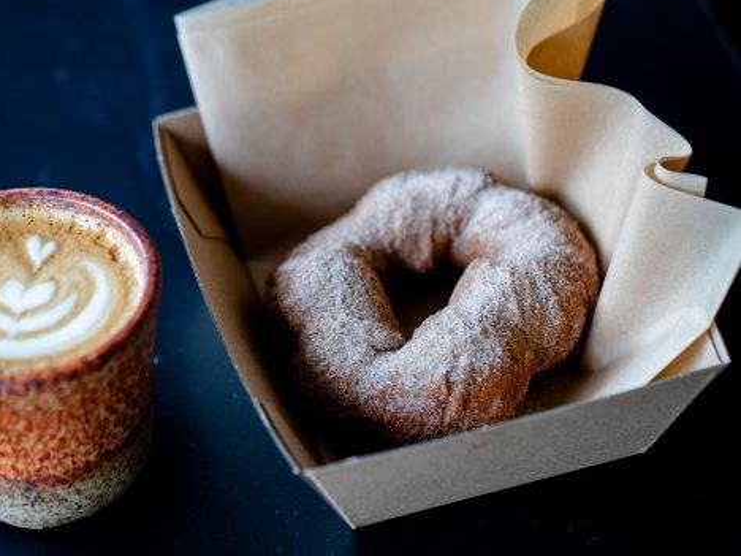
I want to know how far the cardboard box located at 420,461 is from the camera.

I'd say 0.456 metres.

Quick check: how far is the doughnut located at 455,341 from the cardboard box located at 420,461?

roughly 0.058 metres

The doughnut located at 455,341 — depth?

Its depth is about 0.504 metres.

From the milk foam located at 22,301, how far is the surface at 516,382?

Best guess: 0.144 metres.

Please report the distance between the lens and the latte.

0.485 metres or so.

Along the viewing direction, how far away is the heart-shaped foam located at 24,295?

0.483 metres.

